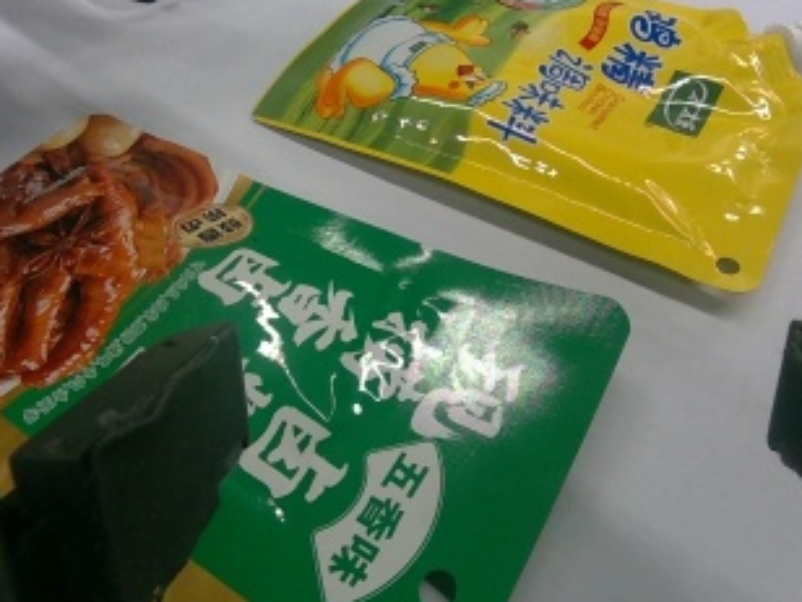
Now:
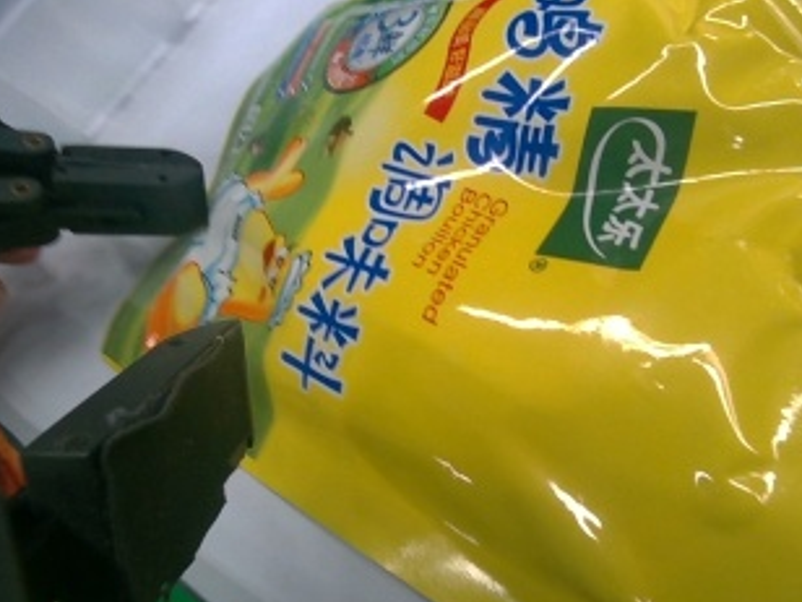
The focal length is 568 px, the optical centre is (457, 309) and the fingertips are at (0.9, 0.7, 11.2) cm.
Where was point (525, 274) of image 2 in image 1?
[642, 126]
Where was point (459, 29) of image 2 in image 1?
[599, 8]
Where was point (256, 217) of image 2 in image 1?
[447, 48]
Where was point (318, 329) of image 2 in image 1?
[519, 114]
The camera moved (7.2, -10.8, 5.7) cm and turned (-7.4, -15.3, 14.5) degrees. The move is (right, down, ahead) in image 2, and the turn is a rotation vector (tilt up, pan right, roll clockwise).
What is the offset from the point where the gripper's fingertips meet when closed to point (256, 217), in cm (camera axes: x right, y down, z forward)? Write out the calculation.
Match in image 1: (447, 48)
Lens distortion: small
Corrected for the turn = (447, 48) rotated by (7.4, 15.3, -14.5) degrees = (523, -60)
Parallax in y = -60 - 217 = -277 px
Pixels from centre = -60 - 309 = -369 px
Depth = (focal length * move down - pixels from centre * move ahead) / parallax = (568 * (-10.8) - (-369) * 5.7) / (-277) = (-6134.4 - (-2103.3)) / (-277) = -4031.1 / (-277) = 14.6 cm
Right of the camera = (x - centre x) * depth / focal length = (256 - 457) * 14.6 / 568 = -5.2 cm
Down from the camera = (y - centre y) * depth / focal length = (217 - 309) * 14.6 / 568 = -2.4 cm
Offset = (right, down, depth) - fingertips = (-5.2, -2.4, 14.6) - (0.9, 0.7, 11.2) = (-6.1, -3.1, 3.4) cm
Would the fingertips close on that exact spot? no
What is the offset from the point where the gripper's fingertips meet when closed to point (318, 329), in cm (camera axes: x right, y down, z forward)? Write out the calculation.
Match in image 1: (519, 114)
Lens distortion: small
Corrected for the turn = (519, 114) rotated by (7.4, 15.3, -14.5) degrees = (619, -17)
Parallax in y = -17 - 329 = -346 px
Pixels from centre = -17 - 309 = -326 px
Depth = (focal length * move down - pixels from centre * move ahead) / parallax = (568 * (-10.8) - (-326) * 5.7) / (-346) = (-6134.4 - (-1858.2)) / (-346) = -4276.2 / (-346) = 12.4 cm
Right of the camera = (x - centre x) * depth / focal length = (318 - 457) * 12.4 / 568 = -3.0 cm
Down from the camera = (y - centre y) * depth / focal length = (329 - 309) * 12.4 / 568 = 0.4 cm
Offset = (right, down, depth) - fingertips = (-3.0, 0.4, 12.4) - (0.9, 0.7, 11.2) = (-3.9, -0.3, 1.2) cm
Would the fingertips close on that exact spot? maybe
